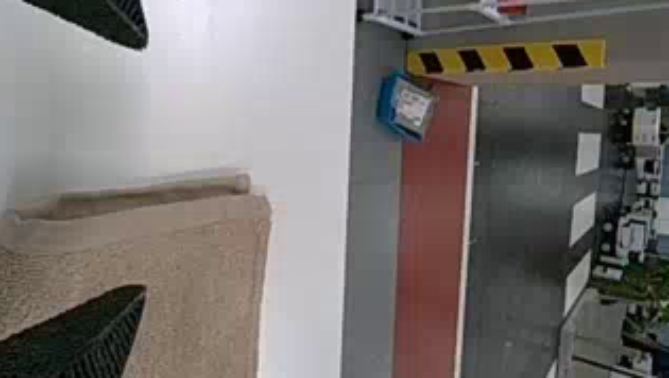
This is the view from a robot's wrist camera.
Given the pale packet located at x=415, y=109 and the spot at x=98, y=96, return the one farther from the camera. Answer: the pale packet located at x=415, y=109
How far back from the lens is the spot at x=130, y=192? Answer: 26 centimeters
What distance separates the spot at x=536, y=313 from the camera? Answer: 485 centimeters
